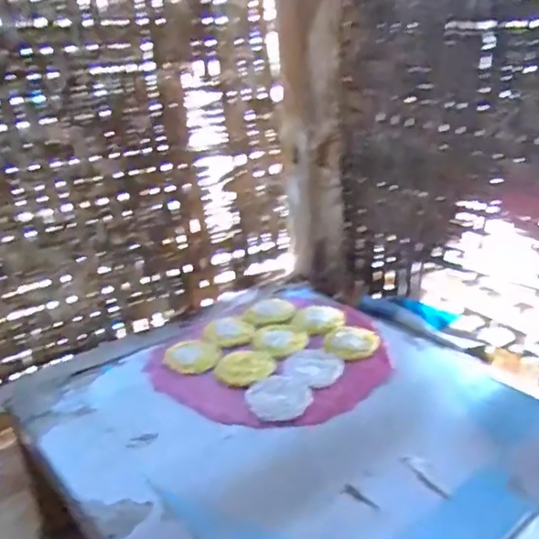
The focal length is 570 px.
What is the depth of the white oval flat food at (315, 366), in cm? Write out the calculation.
Edges: (287, 358), (336, 381)
Actual size: about 7.6 cm
Apparent size = sqrt((336 - 287)^2 + (381 - 358)^2) = 54 px
Distance = focal length * actual size / apparent size = 570 * 7.6 / 54 = 80.2 cm
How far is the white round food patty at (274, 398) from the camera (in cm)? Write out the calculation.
Edges: (244, 398), (312, 398)
Actual size: about 8.9 cm
Apparent size = 312 - 244 = 68 px
Distance = focal length * actual size / apparent size = 570 * 8.9 / 68 = 74.6 cm
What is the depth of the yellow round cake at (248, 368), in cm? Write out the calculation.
Edges: (217, 381), (268, 354)
Actual size: about 8.0 cm
Apparent size = sqrt((268 - 217)^2 + (381 - 354)^2) = 58 px
Distance = focal length * actual size / apparent size = 570 * 8.0 / 58 = 78.6 cm
